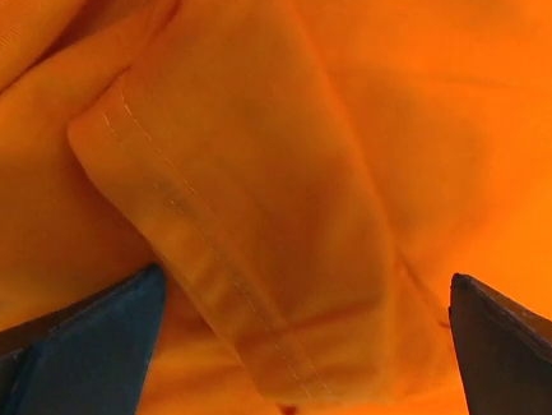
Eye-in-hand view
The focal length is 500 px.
**How far forward, along the gripper's axis, is the orange cloth at (x=321, y=114) from the tips of the jaws in m? No need to be exact.**
0.03 meters.

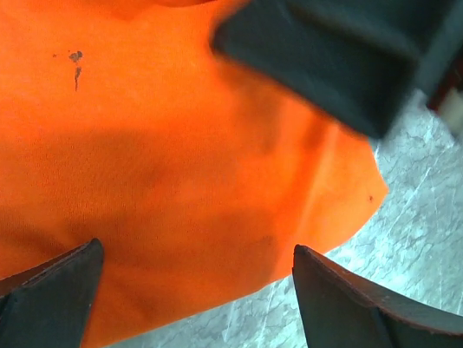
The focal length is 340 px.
**How far forward, along the gripper's axis, is the orange cloth at (x=175, y=156) from the tips of the jaws in m? No need to be exact.**
0.04 meters.

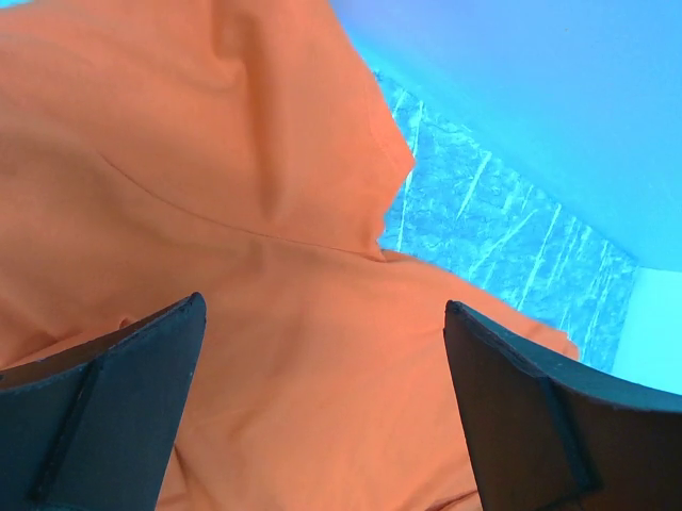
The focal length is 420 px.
**How far forward, along the gripper's axis, is the orange cloth at (x=205, y=146) from the tips of the jaws in m? No need to be exact.**
0.08 meters.

